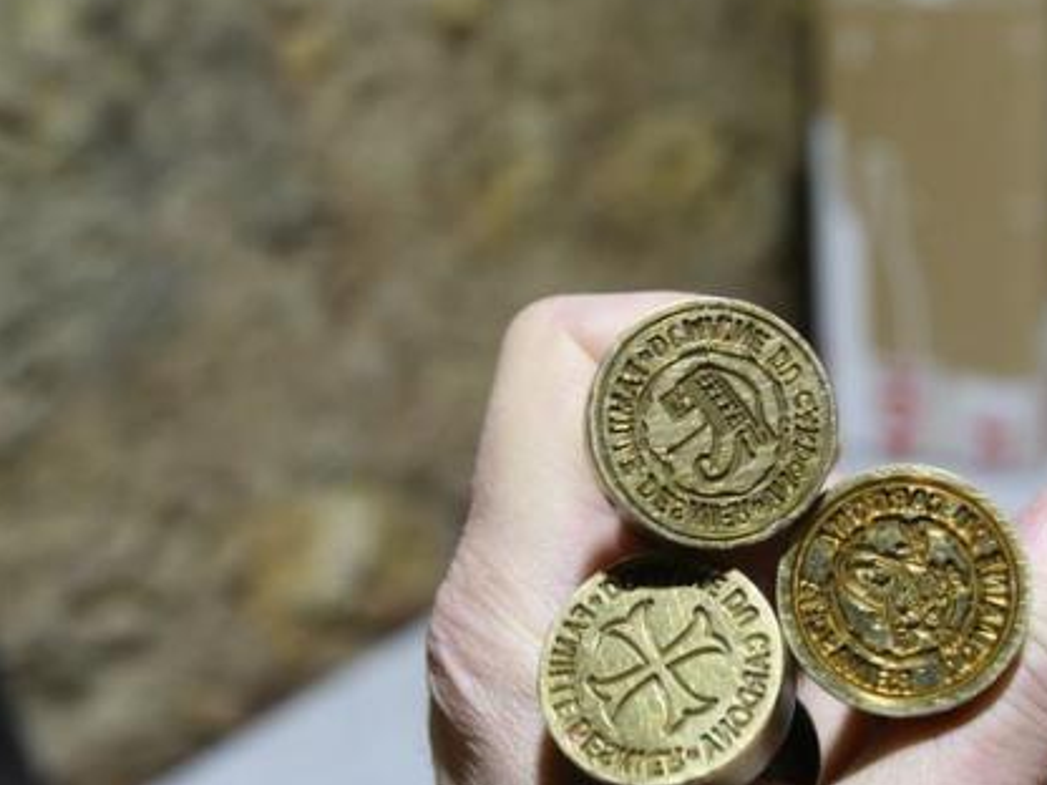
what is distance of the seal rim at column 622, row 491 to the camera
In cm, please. Maybe 21.4 cm.
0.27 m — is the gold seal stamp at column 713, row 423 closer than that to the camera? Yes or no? yes
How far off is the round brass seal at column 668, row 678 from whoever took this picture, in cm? Maybe 21.0 cm.
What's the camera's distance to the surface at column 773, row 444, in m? 0.214 m or so.
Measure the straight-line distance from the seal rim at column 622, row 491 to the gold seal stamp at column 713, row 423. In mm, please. About 11 mm.
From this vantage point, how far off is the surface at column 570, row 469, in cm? I'd estimate 22.3 cm.
